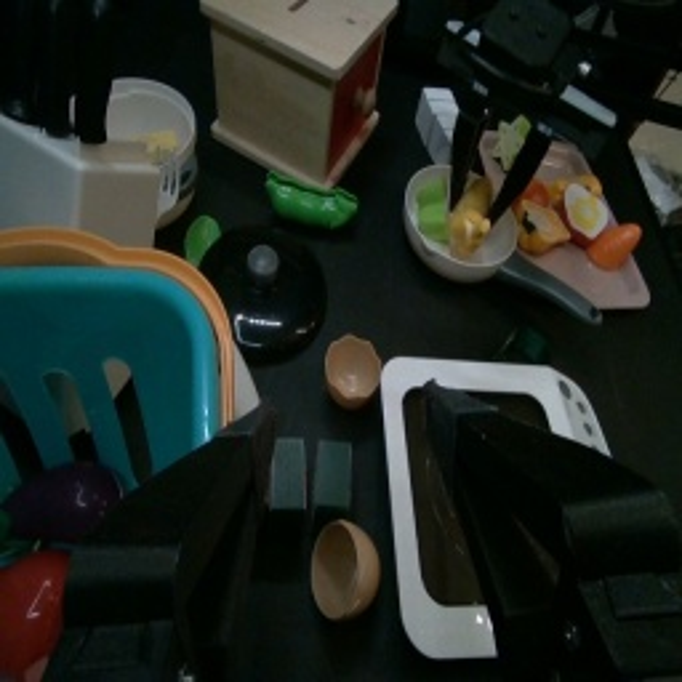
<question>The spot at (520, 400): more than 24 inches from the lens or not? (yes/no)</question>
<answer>no</answer>
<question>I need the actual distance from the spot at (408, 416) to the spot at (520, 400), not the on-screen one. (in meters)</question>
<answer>My estimate is 0.095 meters.</answer>
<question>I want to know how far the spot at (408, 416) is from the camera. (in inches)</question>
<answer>Estimated at 11.9 inches.</answer>
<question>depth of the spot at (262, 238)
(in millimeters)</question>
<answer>387 millimeters from the camera.</answer>
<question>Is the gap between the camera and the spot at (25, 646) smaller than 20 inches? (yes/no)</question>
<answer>yes</answer>
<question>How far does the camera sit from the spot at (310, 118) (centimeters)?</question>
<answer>Looks like 41.3 centimeters.</answer>
